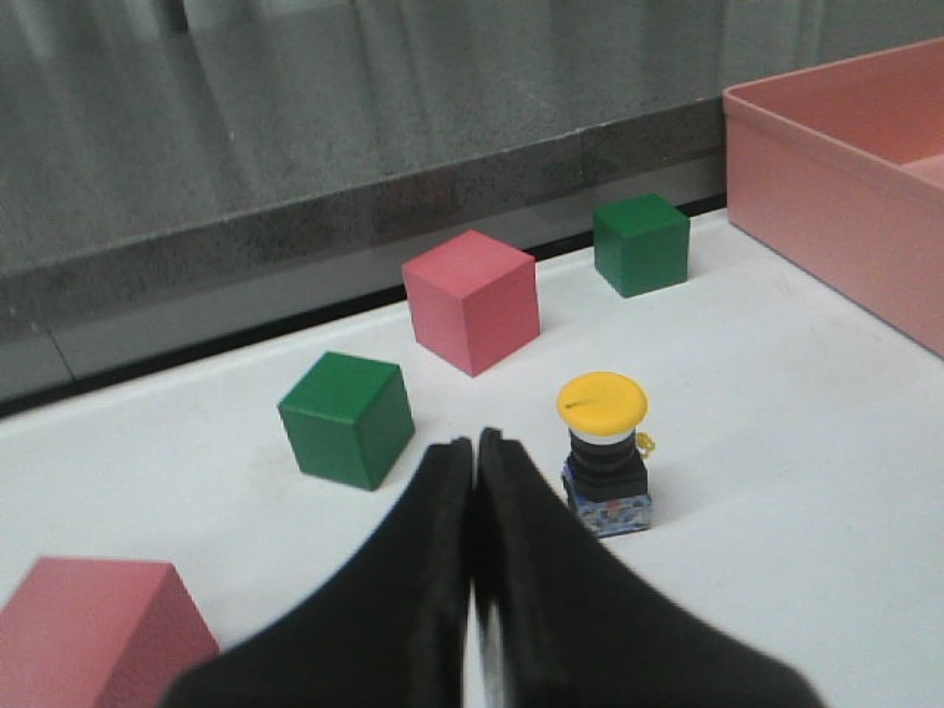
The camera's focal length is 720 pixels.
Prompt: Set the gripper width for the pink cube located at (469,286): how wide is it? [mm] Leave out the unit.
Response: 90

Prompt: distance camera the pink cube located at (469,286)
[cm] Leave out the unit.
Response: 42.5

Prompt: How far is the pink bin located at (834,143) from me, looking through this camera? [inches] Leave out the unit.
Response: 16.7

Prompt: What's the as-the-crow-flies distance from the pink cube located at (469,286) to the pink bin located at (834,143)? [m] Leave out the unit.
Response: 0.227

